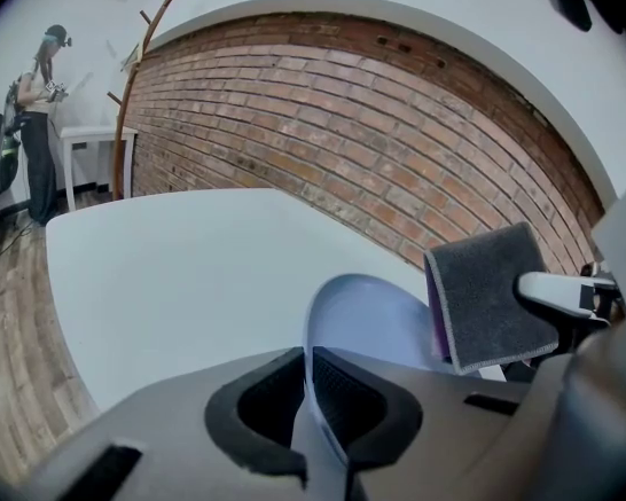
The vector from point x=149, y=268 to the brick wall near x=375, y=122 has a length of 62.2 centimetres.
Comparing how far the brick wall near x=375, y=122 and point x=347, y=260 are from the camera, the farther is the brick wall near x=375, y=122.
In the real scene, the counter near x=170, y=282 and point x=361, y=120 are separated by 60.7 centimetres, point to point.
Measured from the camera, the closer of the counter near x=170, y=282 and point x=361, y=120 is the counter near x=170, y=282.
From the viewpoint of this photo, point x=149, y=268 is 13.5 centimetres away.
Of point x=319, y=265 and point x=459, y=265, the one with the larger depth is point x=319, y=265.
